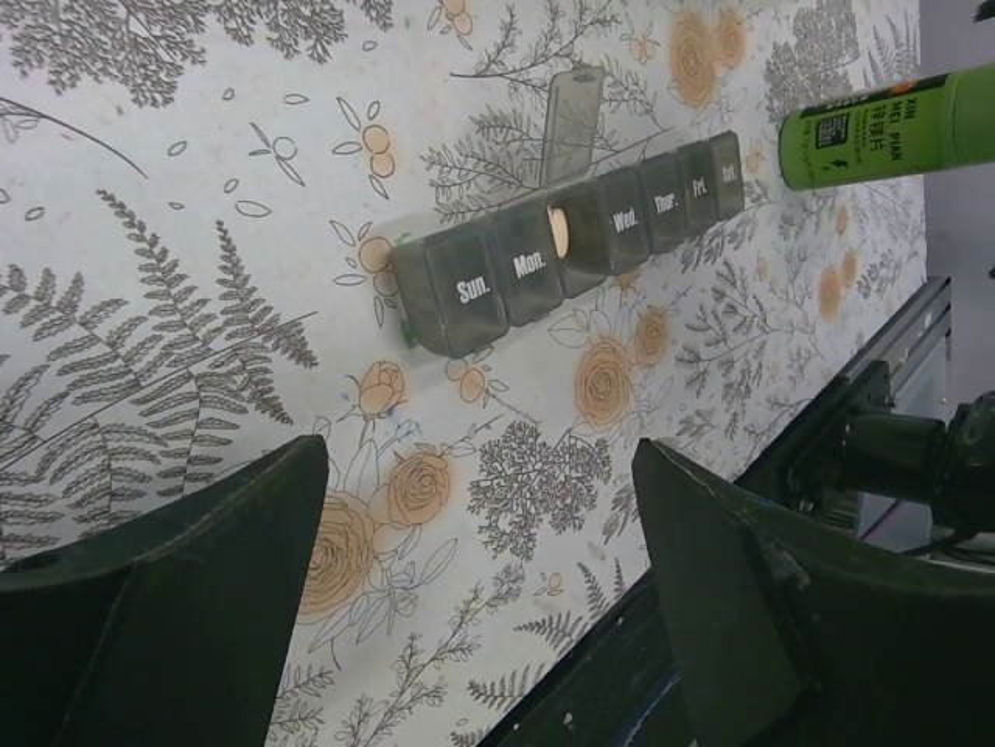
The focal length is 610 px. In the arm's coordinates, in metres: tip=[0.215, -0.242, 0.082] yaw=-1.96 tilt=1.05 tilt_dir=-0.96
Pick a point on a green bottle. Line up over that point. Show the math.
Green bottle: pixel (935, 123)
Going straight down, the gripper lands at: (344, 426)
Error right in the image ~ 0.287 m
Error up in the image ~ 0.140 m
Image right, in the arm's axes = (cos(yaw), sin(yaw)) = (cos(-1.96), sin(-1.96)) = (-0.379, -0.925)
Image up, in the arm's axes = (-sin(yaw), cos(yaw)) = (0.925, -0.379)
Move = error right * image right + error up * image up = 0.287 * (-0.379, -0.925) + 0.140 * (0.925, -0.379) = (0.021, -0.319) m
Target = tip + move = (0.215, -0.242) + (0.021, -0.319) = (0.236, -0.561) m
Length of the move = sqrt(0.021**2 + (-0.319)**2) = 0.320 m
Lined up already (within 0.02 m)? 0.320 >= 0.02, so no
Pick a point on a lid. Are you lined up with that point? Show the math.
Lid: pixel (571, 109)
Going straight down, the gripper lands at: (344, 426)
Error right in the image ~ 0.067 m
Error up in the image ~ 0.106 m
Image right, in the arm's axes = (cos(yaw), sin(yaw)) = (cos(-1.96), sin(-1.96)) = (-0.379, -0.925)
Image up, in the arm's axes = (-sin(yaw), cos(yaw)) = (0.925, -0.379)
Move = error right * image right + error up * image up = 0.067 * (-0.379, -0.925) + 0.106 * (0.925, -0.379) = (0.073, -0.102) m
Target = tip + move = (0.215, -0.242) + (0.073, -0.102) = (0.288, -0.344) m
Length of the move = sqrt(0.073**2 + (-0.102)**2) = 0.125 m
Lined up (within 0.02 m)? 0.125 >= 0.02, so no
